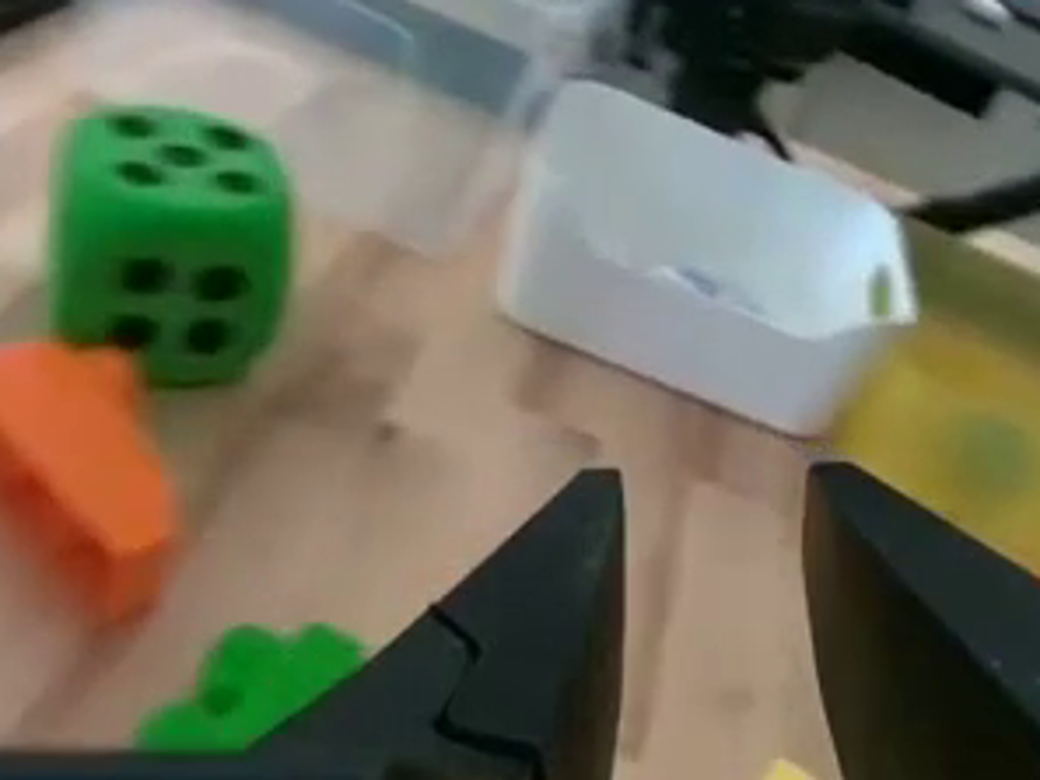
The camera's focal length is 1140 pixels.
Question: Test: the green die at [169, 243] width greater than 160 millimetres?
Answer: No

